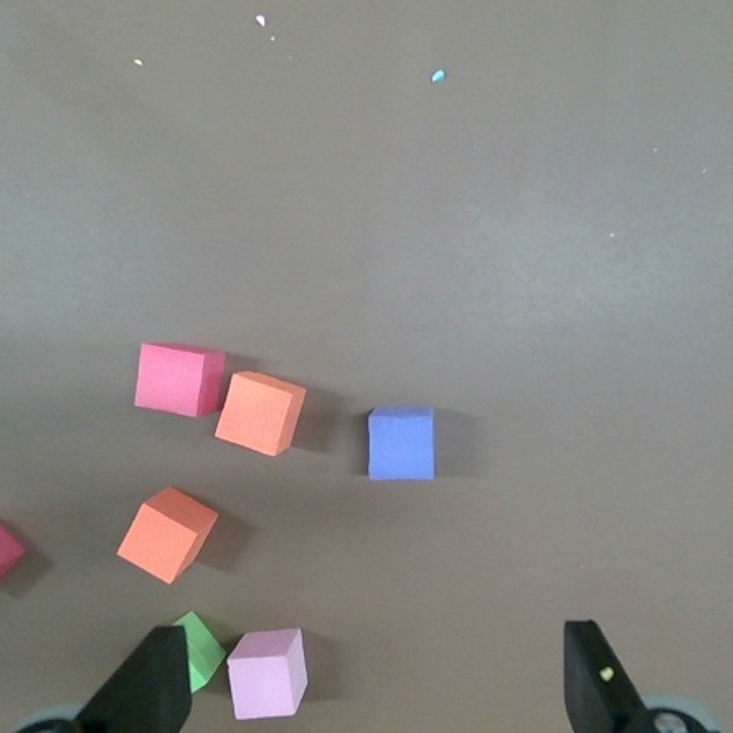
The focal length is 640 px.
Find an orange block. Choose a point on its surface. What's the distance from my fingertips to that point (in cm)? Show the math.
Where the fingertips would meet: at (377, 631), depth ≈ 16.4 cm
Orange block: at (172, 527), depth ≈ 59.5 cm
Forward = object depth - fingertip depth = 59.5 - 16.4 = 43.1 cm
Right of the fingertips ≈ -22.1 cm
Down from the fingertips ≈ 6.1 cm
Straight-line distance = sqrt(forward^2 + right^2 + down^2) = sqrt(43.1^2 + (-22.1)^2 + 6.1^2) = 48.8 cm
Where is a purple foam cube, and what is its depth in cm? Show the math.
Location: (268, 661)
Edges: (264, 633), (271, 715)
Apparent span = sqrt((271 - 264)^2 + (715 - 633)^2) = 82 px
Physical span ≈ 7.7 cm
Depth = focal length * physical span / apparent span = 640 * 7.7 / 82 = 60.1 cm
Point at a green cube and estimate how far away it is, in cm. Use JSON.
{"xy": [205, 651], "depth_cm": 63.9}
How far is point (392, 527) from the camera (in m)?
0.651
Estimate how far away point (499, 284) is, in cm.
61.5
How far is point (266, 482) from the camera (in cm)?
65.4
